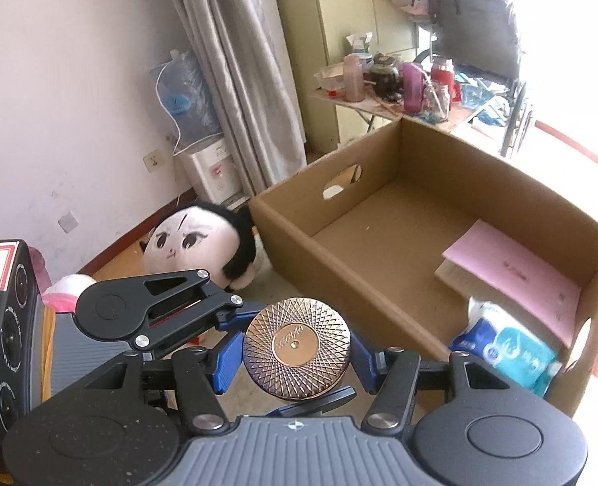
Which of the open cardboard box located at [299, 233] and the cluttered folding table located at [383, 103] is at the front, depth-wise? The open cardboard box
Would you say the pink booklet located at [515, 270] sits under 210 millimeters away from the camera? No
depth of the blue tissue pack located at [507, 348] 218 millimeters
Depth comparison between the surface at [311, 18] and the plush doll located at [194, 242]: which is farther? The surface at [311, 18]
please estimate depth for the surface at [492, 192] 353 millimeters
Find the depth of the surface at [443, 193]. 429 millimeters
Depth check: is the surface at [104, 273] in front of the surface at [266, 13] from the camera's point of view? No
